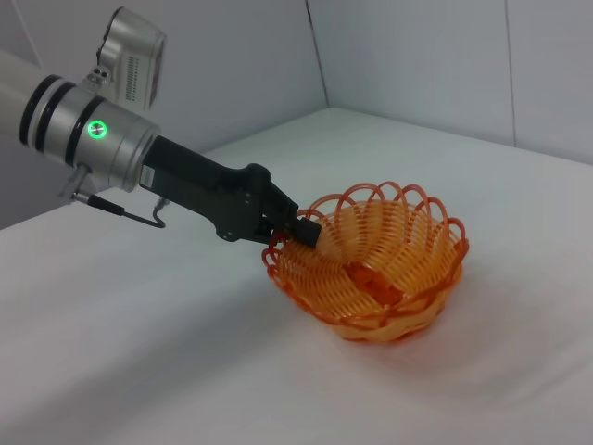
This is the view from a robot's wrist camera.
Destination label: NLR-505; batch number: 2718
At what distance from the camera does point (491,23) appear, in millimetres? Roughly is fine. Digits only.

570

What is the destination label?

The destination label is NLR-505.

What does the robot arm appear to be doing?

It seems to be gripping the rim of a woven basket, perhaps to move or tilt it.

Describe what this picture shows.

A grey and black robot arm reaches in from the left and holds the edge of an orange woven basket with a looped rim on a white surface, with pale walls behind.

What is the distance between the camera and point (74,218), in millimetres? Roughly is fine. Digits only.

720

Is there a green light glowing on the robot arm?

Yes, a green ring of light is glowing on the arm.

